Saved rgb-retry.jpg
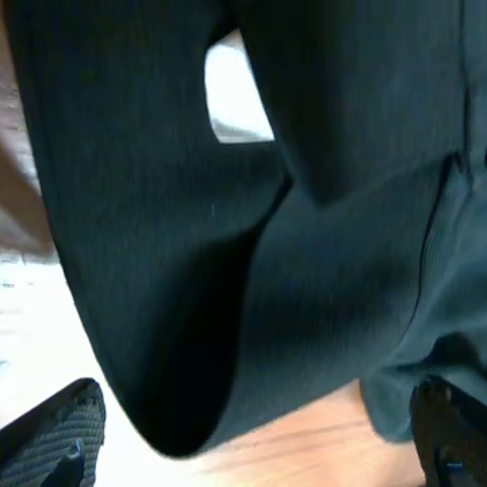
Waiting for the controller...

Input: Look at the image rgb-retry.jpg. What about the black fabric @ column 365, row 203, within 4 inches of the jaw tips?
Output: yes
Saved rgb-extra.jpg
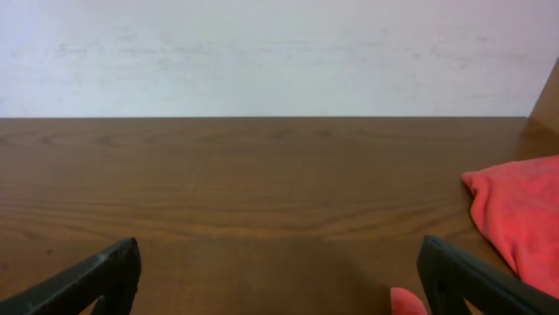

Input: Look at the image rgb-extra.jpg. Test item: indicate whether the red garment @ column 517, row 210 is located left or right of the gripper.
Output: right
